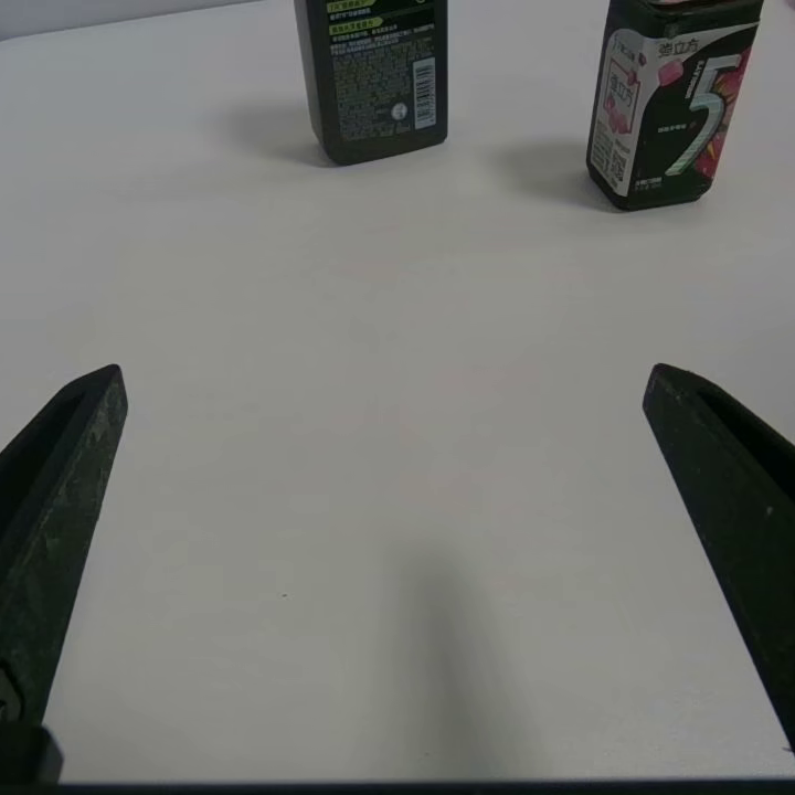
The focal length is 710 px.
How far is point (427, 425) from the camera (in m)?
0.227
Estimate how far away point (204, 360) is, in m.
0.263
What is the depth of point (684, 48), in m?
0.245
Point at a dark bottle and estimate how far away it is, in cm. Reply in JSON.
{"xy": [370, 40], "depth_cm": 30.9}
